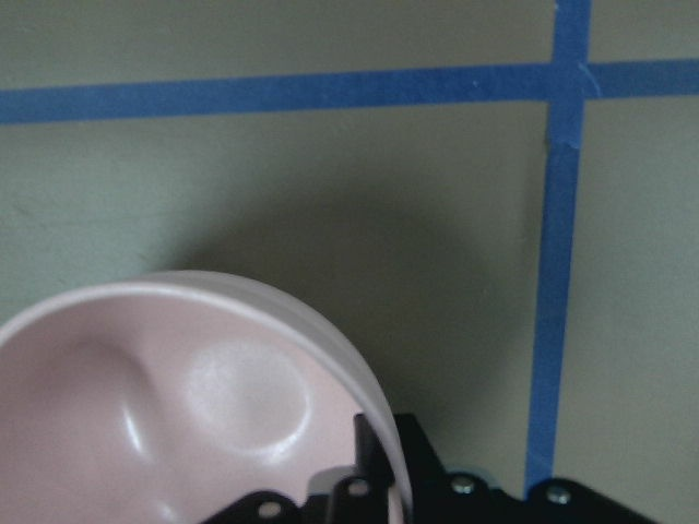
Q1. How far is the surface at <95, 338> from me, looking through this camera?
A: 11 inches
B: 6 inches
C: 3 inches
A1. B

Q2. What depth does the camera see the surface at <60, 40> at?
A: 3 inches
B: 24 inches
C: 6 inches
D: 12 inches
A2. C

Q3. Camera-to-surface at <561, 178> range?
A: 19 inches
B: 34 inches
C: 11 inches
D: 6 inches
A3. D

